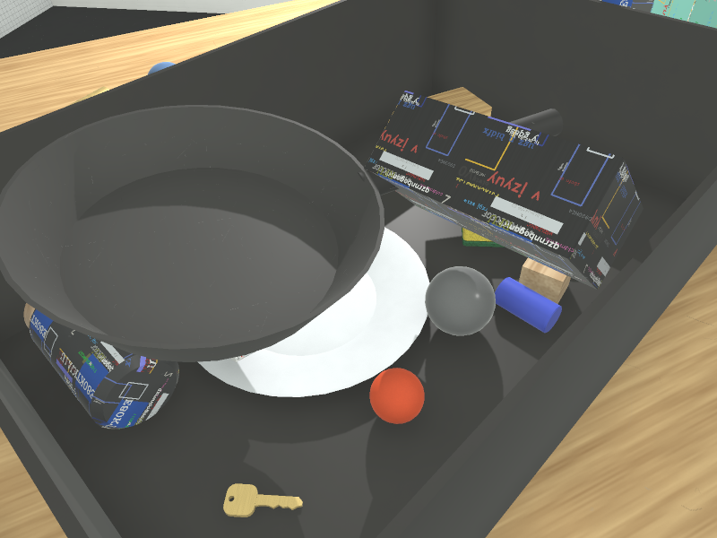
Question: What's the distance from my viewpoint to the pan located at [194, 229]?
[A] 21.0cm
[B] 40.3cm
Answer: [B]

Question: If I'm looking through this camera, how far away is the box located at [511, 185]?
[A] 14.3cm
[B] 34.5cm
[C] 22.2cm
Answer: [B]

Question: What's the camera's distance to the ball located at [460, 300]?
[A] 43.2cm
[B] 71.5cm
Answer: [A]

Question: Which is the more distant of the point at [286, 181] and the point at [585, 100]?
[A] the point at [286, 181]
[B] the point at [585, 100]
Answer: [B]

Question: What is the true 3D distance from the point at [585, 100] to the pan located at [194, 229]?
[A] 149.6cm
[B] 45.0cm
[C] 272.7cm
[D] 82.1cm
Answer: [B]

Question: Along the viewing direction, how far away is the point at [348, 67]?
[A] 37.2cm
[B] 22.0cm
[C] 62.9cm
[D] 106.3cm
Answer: [C]

